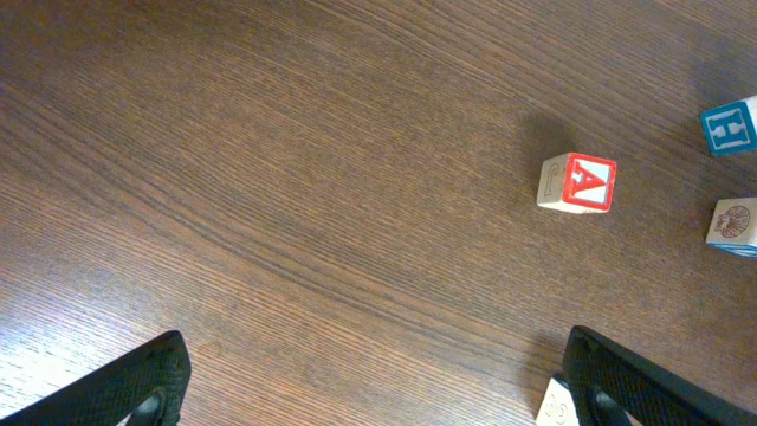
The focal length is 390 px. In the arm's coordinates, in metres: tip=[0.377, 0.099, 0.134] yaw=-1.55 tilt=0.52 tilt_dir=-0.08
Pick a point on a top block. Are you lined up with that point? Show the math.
Top block: pixel (576, 184)
Where the gripper would land: (363, 281)
Offset right in the image: about 0.120 m
Offset up in the image: about 0.060 m
Image right, in the arm's axes = (cos(yaw), sin(yaw)) = (cos(-1.55), sin(-1.55)) = (0.021, -1.000)
Image up, in the arm's axes = (-sin(yaw), cos(yaw)) = (1.000, 0.021)
Move = offset right * image right + offset up * image up = 0.120 * (0.021, -1.000) + 0.060 * (1.000, 0.021) = (0.063, -0.119) m
Goal = tip + move = (0.377, 0.099) + (0.063, -0.119) = (0.440, -0.020) m
Distance to move = sqrt(0.063^2 + (-0.119)^2) = 0.135 m
Lined up (within 0.02 m)? 0.135 >= 0.02, so no
